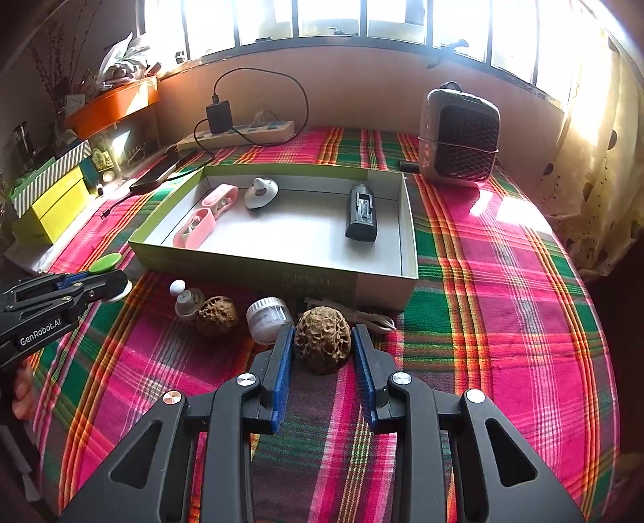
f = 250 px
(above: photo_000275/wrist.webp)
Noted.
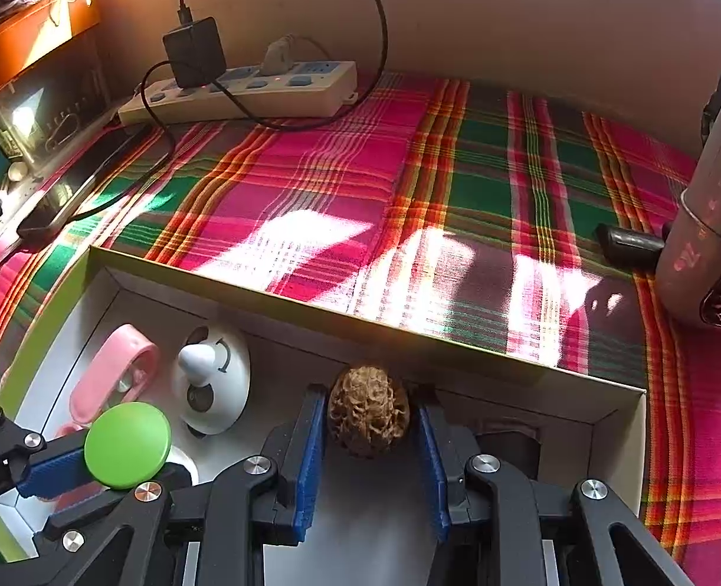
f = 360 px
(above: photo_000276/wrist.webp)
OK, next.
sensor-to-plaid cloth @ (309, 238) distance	0.180 metres
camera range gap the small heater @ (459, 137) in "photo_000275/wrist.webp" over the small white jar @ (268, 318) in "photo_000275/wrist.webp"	0.100 metres
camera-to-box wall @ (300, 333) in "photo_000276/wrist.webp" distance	0.127 metres
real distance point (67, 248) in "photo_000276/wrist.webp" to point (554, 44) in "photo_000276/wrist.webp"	0.441 metres
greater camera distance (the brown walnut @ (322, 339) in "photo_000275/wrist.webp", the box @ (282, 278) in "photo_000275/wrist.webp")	the box
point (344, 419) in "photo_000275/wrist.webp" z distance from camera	0.120 metres
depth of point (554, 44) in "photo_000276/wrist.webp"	0.243 metres
